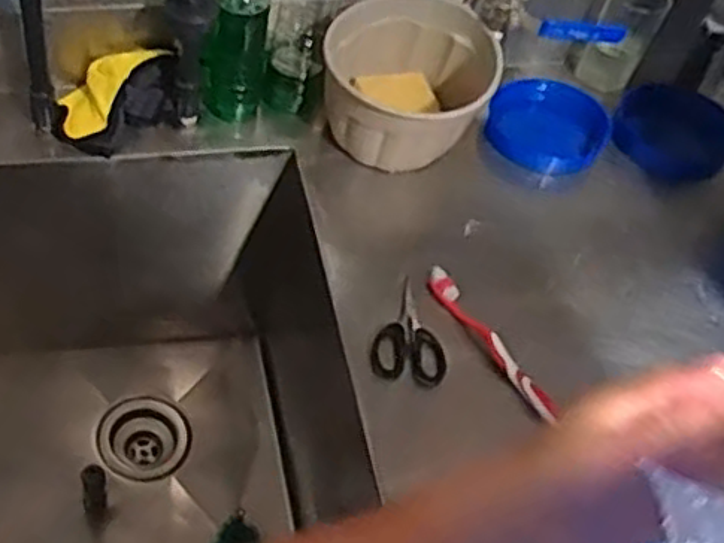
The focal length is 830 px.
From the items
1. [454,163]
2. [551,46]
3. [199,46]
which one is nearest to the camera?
[199,46]

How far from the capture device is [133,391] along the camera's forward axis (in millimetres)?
1130

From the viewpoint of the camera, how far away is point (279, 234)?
1141mm

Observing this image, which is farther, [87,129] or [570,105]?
[570,105]

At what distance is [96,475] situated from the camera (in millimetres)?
919

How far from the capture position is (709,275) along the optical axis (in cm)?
88.7

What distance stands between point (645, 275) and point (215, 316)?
546mm

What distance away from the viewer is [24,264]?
1.007m

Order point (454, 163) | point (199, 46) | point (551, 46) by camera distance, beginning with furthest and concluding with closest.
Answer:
point (551, 46), point (454, 163), point (199, 46)

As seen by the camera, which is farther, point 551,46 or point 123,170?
point 551,46

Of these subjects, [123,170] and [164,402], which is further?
[164,402]

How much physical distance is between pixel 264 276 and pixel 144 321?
181 mm

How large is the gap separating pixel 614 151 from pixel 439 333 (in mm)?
328

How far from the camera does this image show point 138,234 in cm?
98.7

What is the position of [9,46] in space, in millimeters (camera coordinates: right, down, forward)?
(-380, -246, 852)

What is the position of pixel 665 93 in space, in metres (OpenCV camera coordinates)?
(0.325, -0.198, 1.023)

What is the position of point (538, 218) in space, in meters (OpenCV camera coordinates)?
(0.175, -0.055, 0.924)

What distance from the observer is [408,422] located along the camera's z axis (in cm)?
71.9

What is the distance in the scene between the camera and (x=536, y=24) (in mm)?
867

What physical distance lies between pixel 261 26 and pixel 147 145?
0.570 ft

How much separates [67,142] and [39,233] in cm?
16.9

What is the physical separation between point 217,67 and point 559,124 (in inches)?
14.85

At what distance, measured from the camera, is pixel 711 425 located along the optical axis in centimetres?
41.8
